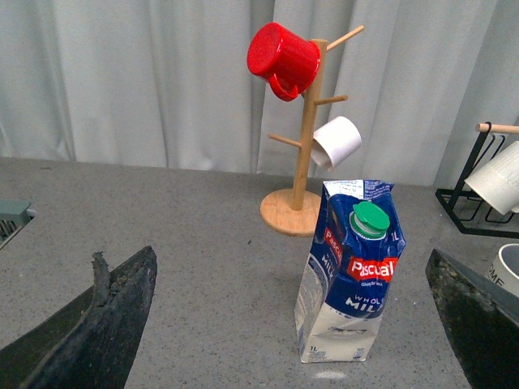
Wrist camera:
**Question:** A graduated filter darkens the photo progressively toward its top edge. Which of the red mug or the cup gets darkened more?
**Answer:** The red mug

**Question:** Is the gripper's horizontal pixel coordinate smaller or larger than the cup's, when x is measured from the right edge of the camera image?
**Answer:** Larger

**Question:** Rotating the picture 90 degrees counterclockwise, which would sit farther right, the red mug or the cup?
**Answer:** The cup

